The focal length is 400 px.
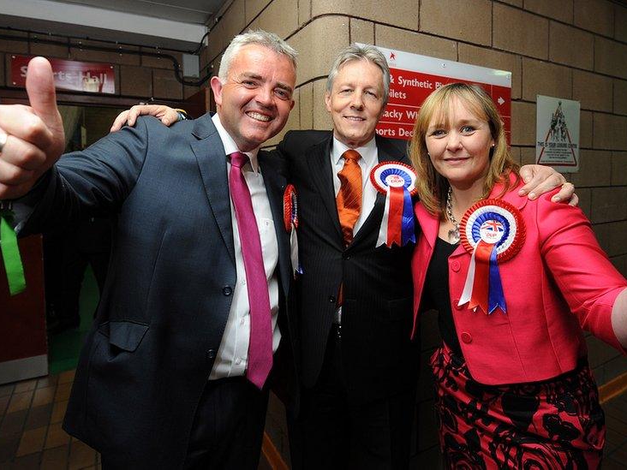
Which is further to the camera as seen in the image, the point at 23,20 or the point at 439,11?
the point at 23,20

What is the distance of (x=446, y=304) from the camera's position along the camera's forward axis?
115 cm

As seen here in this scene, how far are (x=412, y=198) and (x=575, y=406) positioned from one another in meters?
0.72

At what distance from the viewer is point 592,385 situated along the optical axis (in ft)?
3.37

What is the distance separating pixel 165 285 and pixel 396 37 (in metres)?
1.39

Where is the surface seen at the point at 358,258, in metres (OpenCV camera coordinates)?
(0.15, 0.07, 1.27)

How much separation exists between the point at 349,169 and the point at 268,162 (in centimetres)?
27

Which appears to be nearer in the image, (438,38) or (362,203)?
(362,203)

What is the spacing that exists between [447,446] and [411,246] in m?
0.63

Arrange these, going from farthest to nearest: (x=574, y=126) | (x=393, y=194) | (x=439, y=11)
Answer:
1. (x=574, y=126)
2. (x=439, y=11)
3. (x=393, y=194)

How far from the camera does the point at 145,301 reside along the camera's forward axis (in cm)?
100

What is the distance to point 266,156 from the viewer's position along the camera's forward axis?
1364mm

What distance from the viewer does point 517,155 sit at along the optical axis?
215 cm

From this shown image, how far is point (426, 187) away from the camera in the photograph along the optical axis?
48.9 inches

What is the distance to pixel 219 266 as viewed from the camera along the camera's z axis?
3.45 feet

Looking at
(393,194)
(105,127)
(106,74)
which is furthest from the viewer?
(105,127)

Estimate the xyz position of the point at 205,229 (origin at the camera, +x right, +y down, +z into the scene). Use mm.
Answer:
(-275, -13, 1041)

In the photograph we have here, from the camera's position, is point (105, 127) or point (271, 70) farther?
point (105, 127)

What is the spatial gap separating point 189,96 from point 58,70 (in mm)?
912

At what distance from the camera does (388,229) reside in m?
1.24

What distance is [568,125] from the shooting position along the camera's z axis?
235cm

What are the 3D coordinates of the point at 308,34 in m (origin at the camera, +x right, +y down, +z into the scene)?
(-0.02, -0.85, 1.69)

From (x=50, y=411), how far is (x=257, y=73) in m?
2.78
